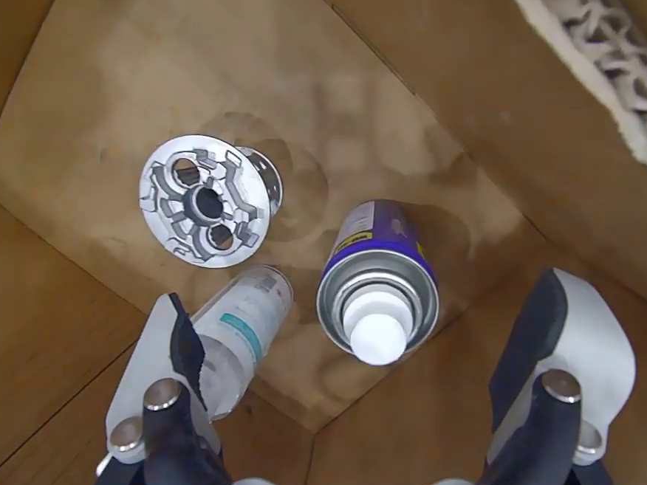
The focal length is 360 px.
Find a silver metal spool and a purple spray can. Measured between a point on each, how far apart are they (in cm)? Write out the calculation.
Silver metal spool: pixel (207, 202), depth ≈ 16.3 cm
Purple spray can: pixel (380, 272), depth ≈ 11.2 cm
Difference in the image plane ≈ 8.3 cm
Depth difference = 16.3 - 11.2 = 5.1 cm
Distance = √(difference in the image plane² + depth difference²) = √(8.3² + 5.1²) = 9.7 cm
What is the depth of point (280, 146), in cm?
19.7
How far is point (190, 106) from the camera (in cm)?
19.1
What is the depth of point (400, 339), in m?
0.101
